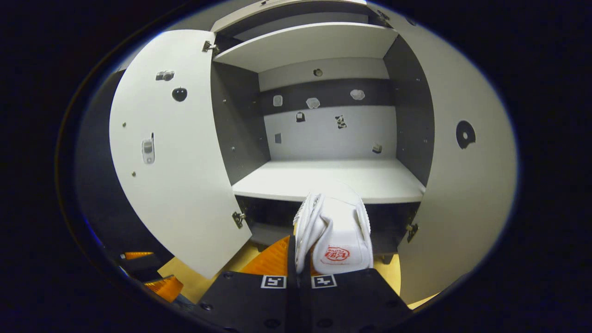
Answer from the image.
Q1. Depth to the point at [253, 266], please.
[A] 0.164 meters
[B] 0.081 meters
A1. B

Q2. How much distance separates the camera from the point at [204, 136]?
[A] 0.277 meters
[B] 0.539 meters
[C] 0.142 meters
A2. A

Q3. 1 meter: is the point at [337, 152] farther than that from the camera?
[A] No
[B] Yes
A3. A

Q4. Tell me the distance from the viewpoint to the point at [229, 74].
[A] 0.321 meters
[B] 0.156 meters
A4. A

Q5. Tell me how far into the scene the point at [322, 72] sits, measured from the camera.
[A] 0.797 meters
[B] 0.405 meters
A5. B

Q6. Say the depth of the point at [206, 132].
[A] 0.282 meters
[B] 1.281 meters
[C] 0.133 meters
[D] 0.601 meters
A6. A

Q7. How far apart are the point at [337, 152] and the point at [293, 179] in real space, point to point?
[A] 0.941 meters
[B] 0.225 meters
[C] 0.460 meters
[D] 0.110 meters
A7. B

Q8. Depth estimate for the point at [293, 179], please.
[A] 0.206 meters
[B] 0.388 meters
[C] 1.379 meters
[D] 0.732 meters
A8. B

